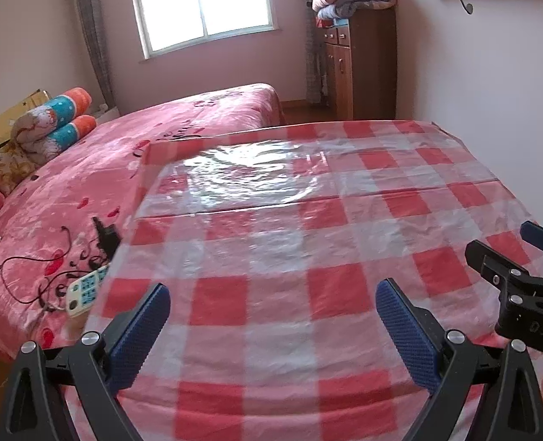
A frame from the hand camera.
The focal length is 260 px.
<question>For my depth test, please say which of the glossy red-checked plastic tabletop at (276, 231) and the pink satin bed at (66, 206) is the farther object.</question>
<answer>That would be the pink satin bed.</answer>
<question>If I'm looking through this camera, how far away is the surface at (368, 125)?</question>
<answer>About 465 millimeters.</answer>
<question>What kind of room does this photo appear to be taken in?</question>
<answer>It appears to be a bedroom.</answer>
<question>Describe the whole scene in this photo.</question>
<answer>A table with a shiny checked cover fills most of the view, with nothing lying on it, and dark gripper parts show at the edges. Beside it is a bed with a patterned pink cover, with rolled or folded bedding at its far left. A window, a curtain and a wooden cabinet are in the background.</answer>
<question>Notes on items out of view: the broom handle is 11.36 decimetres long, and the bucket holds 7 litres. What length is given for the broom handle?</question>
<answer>11.36 decimetres</answer>
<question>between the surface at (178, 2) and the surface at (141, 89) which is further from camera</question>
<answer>Looks like the surface at (141, 89).</answer>
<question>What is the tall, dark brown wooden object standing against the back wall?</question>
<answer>It is a wooden cabinet.</answer>
